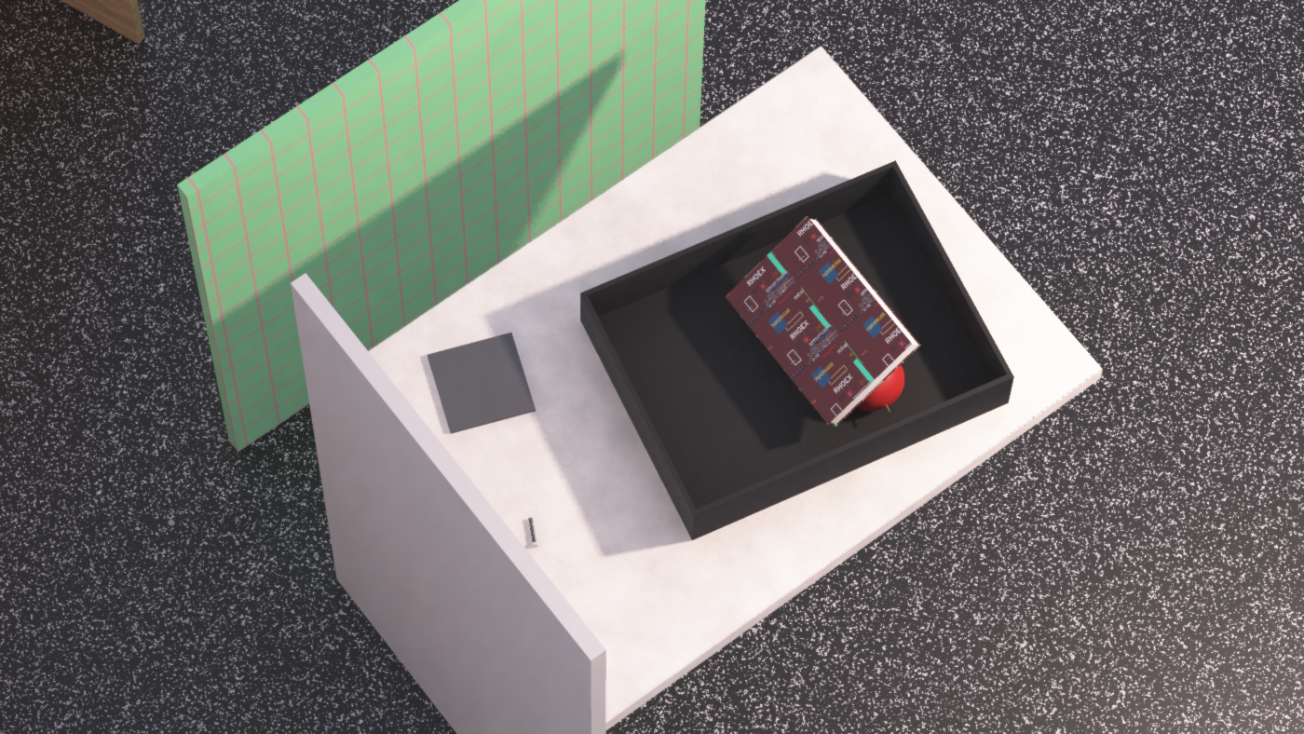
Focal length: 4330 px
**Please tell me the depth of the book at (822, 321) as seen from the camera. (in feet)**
The camera is separated from the book at (822, 321) by 16.0 feet.

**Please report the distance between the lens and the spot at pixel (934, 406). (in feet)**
The camera is separated from the spot at pixel (934, 406) by 15.9 feet.

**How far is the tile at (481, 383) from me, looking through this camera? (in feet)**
The camera is separated from the tile at (481, 383) by 16.2 feet.

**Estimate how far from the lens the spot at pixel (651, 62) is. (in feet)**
From where the picture was taken, the spot at pixel (651, 62) is about 17.9 feet away.

